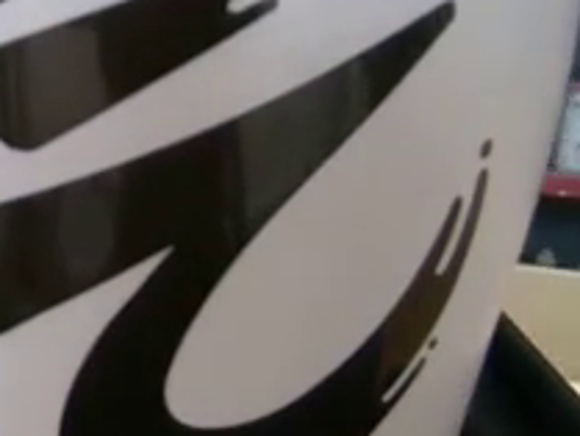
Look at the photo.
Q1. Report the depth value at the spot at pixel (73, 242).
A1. approx. 6.0cm

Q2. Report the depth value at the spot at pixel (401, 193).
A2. approx. 6.6cm

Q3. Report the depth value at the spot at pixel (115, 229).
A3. approx. 6.0cm

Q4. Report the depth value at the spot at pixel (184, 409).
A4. approx. 6.7cm

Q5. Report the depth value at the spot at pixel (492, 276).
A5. approx. 7.8cm

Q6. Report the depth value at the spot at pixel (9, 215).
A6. approx. 5.8cm

